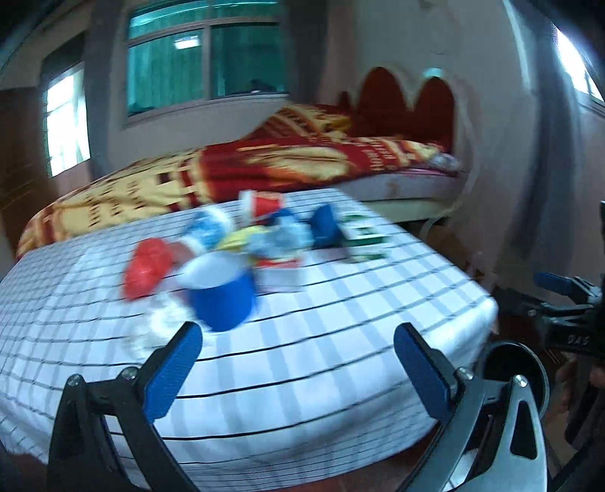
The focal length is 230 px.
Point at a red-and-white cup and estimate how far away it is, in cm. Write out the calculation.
Pixel: (259, 205)
Opposite edges: (241, 209), (284, 203)
Size in pixels = sqrt((284 - 241)^2 + (209 - 203)^2) = 43 px
Physical size ≈ 7.7 cm
Depth = focal length * physical size / size in pixels = 230 * 7.7 / 43 = 41.2 cm
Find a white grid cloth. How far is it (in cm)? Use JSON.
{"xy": [303, 393], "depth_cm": 15.8}
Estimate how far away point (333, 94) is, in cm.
174.5
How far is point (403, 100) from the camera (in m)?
1.016
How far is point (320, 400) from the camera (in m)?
0.155
